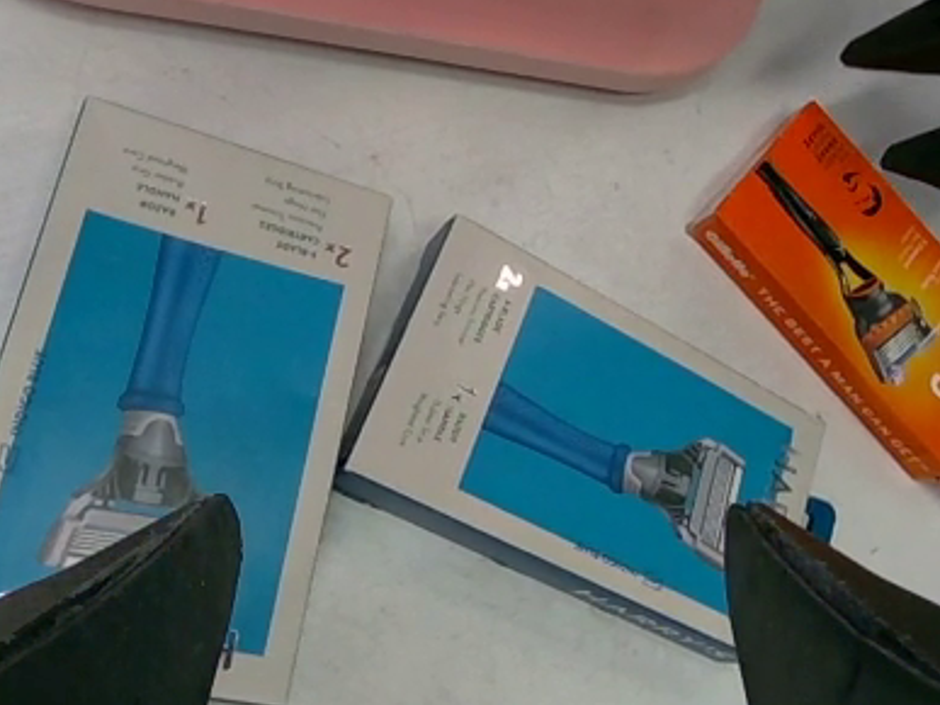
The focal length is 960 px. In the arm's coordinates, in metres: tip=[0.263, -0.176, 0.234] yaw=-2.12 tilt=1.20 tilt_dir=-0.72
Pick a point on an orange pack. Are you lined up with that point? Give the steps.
Orange pack: at (817, 237)
Spot straight below the gripper: (282, 599)
Gap right in the picture ≈ 0.240 m
Gap up in the picture ≈ 0.183 m
Picture right, in the arm's axes = (cos(yaw), sin(yaw)) = (cos(-2.12), sin(-2.12)) = (-0.522, -0.853)
Picture up, in the arm's axes = (-sin(yaw), cos(yaw)) = (0.853, -0.522)
Move = gap right * picture right + gap up * picture up = 0.240 * (-0.522, -0.853) + 0.183 * (0.853, -0.522) = (0.031, -0.300) m
Target = tip + move = (0.263, -0.176) + (0.031, -0.300) = (0.294, -0.476) m
Distance to move = sqrt(0.031^2 + (-0.300)^2) = 0.302 m
Lined up (within 0.02 m)? 0.302 >= 0.02, so no
